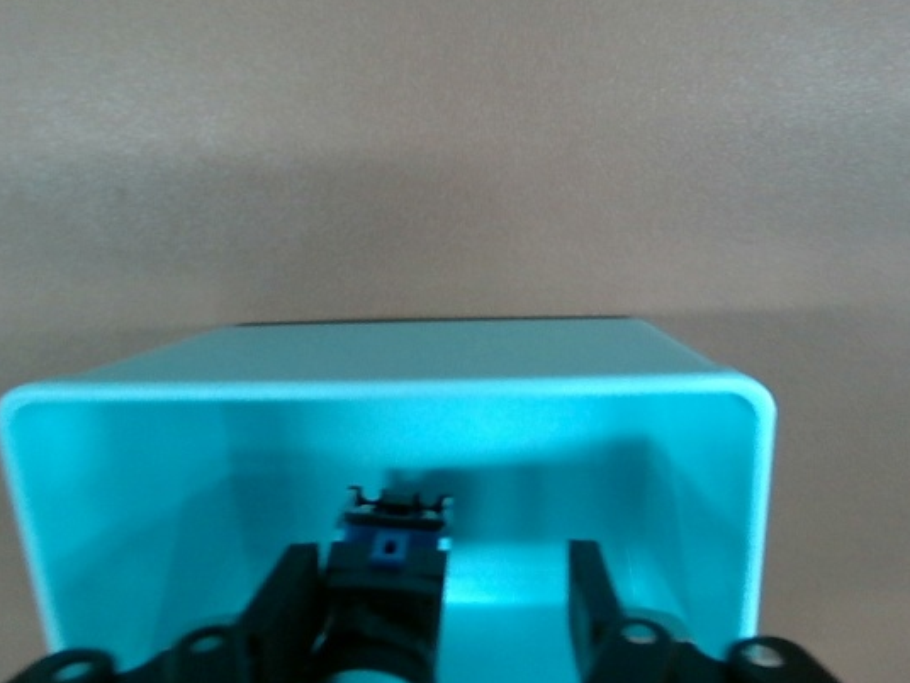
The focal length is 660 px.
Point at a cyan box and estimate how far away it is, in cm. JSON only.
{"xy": [165, 469], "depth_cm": 16.5}
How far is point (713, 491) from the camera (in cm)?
14.1
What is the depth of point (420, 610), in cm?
13.7
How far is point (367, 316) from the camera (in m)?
0.18
